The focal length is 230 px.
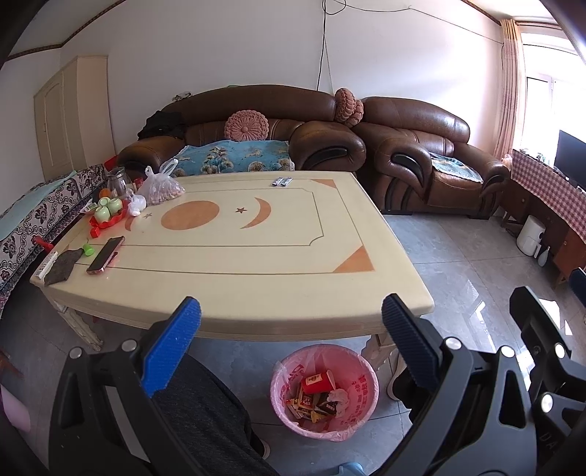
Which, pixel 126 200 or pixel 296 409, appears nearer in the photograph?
pixel 296 409

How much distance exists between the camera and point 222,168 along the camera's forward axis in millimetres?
1352

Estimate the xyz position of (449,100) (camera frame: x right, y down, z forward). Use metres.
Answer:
(1.778, -1.539, 1.745)

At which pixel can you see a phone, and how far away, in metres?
(105,255), 0.482 metres

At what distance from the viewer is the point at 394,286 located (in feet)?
1.47

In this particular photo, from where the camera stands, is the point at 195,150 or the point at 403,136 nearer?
the point at 403,136

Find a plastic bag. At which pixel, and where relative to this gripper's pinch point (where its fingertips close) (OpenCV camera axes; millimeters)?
(161, 187), offset (-517, -225, 634)

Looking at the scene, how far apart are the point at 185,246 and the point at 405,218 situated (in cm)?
157.5

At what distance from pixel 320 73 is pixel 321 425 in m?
2.47

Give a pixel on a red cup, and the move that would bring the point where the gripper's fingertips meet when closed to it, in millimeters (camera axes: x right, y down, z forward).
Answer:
(318, 382), offset (70, 376, 403)

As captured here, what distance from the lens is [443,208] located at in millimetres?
1525

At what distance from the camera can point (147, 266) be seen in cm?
48.5

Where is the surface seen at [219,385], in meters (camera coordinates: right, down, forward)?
(-0.140, 0.284, 0.344)

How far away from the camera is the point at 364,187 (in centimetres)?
162.8

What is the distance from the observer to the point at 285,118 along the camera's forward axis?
5.744ft

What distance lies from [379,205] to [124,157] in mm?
2006

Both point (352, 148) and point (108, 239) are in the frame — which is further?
point (352, 148)

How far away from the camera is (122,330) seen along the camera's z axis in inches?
30.11

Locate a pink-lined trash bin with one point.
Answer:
(352,421)

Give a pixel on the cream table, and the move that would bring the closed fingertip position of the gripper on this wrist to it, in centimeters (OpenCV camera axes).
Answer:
(256,256), offset (-8.6, 1.5, 39.8)

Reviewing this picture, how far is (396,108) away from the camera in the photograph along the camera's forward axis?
5.514ft

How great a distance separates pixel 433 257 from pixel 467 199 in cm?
76.1
